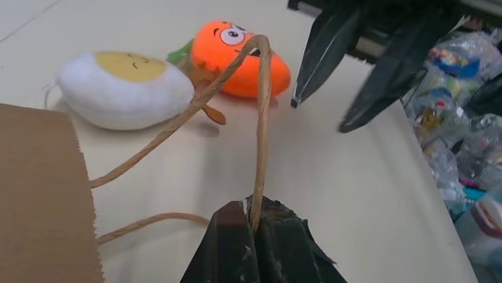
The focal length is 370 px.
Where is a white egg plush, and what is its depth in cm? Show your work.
Pixel: (122, 91)
Opposite edges: (62, 90), (193, 90)
Apparent span = 193 − 62 = 131 px
Physical span ≈ 8.8 cm
Distance = focal length × physical span ÷ apparent span = 370 × 8.8 ÷ 131 = 24.9 cm
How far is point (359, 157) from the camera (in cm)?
30.1
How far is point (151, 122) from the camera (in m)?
0.256
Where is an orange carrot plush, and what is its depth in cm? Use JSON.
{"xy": [219, 39], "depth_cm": 30.5}
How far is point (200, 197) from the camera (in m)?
0.234
